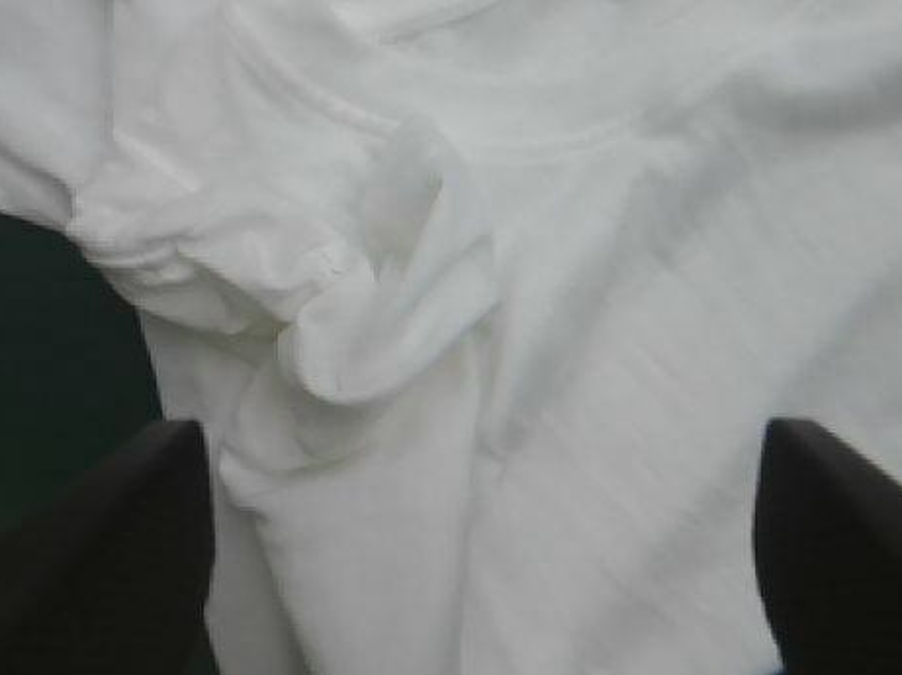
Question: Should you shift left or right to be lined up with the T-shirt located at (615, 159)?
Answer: From what I can see, right.

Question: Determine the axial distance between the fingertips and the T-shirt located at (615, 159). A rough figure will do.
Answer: Roughly 16 centimeters.

